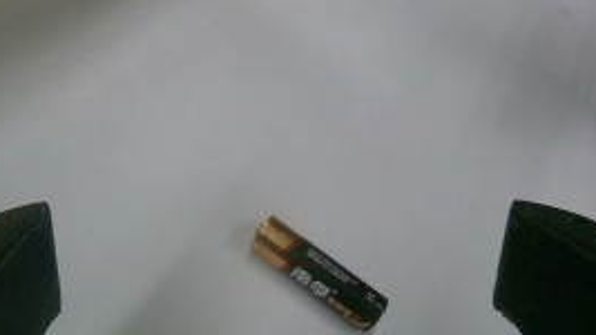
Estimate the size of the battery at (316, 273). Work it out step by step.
True size ~ 5.0 cm
Edges: (257, 229), (377, 318)
Apparent size = sqrt((377 - 257)**2 + (318 - 229)**2) = 149 px
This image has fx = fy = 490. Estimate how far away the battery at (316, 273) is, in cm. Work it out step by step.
Depth = focal length * true size / apparent size = 490 * 5.0 / 149 = 16.4 cm
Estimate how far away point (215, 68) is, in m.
0.223
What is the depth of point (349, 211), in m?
0.196
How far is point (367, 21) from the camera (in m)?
0.269
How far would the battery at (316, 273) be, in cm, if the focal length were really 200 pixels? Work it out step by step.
Depth = focal length * true size / apparent size = 200 * 5.0 / 149 = 6.7 cm
